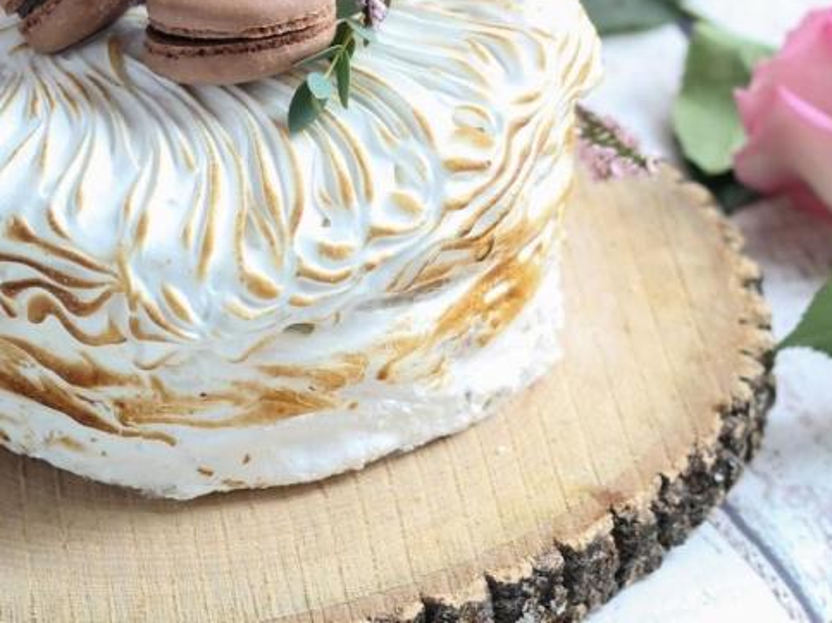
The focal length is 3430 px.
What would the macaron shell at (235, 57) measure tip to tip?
4.4 centimetres end to end.

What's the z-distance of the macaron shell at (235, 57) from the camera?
I'd say 80.5 centimetres.

